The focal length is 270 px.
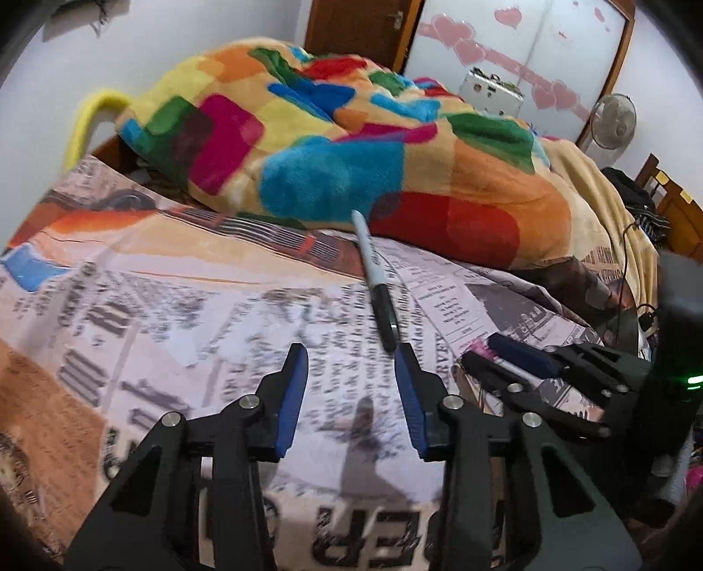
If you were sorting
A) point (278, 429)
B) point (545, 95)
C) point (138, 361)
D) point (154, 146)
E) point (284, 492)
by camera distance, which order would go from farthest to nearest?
point (545, 95) → point (154, 146) → point (138, 361) → point (284, 492) → point (278, 429)

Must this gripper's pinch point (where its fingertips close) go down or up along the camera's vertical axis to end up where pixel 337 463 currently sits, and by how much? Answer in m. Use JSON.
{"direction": "down", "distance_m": 0.060}

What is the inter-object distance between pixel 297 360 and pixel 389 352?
77mm

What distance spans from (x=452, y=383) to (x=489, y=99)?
5.257 feet

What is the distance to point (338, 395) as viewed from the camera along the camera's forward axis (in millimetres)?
143

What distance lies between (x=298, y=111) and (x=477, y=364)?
1.318 ft

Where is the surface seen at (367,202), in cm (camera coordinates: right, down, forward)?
(1.6, -8.2, 26.7)

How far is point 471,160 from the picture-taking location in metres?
0.249

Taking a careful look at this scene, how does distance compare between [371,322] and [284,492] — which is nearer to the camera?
[284,492]

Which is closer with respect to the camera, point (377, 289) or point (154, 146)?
point (377, 289)

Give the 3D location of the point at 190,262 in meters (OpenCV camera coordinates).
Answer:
(-0.123, -0.016, 0.179)

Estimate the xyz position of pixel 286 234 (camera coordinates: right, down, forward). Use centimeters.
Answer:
(-5.2, -3.9, 21.0)

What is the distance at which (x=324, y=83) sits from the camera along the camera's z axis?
41.3 centimetres

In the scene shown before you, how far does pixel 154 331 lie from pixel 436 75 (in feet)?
6.386

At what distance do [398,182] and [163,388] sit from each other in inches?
10.44

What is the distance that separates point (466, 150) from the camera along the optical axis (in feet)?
0.817

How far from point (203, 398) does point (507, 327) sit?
22.6cm

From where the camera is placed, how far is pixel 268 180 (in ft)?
0.945

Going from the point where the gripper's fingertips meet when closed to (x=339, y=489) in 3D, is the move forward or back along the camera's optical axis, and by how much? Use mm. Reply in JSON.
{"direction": "back", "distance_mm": 21}

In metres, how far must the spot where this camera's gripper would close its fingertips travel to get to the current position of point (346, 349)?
0.031

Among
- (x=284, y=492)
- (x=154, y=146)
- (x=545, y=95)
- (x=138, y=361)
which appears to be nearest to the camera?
(x=284, y=492)

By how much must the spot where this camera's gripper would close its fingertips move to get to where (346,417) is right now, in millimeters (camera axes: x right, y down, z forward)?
(-3, 39, 5)

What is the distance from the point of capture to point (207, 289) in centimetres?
16.9

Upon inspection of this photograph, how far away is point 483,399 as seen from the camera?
15.2 cm

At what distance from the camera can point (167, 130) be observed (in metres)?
0.304

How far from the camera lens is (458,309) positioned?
196 millimetres

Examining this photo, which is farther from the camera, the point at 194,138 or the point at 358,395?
the point at 194,138
